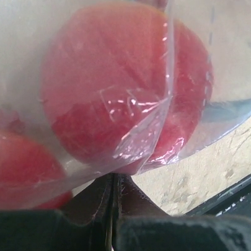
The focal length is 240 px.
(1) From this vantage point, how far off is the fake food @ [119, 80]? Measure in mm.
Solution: 105
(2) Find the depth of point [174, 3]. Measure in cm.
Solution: 15
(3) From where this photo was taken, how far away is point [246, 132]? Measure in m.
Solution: 0.25
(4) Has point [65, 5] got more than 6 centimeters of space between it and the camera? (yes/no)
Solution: yes
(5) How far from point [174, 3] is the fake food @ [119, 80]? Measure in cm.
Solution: 8
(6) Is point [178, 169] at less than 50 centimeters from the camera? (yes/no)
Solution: yes
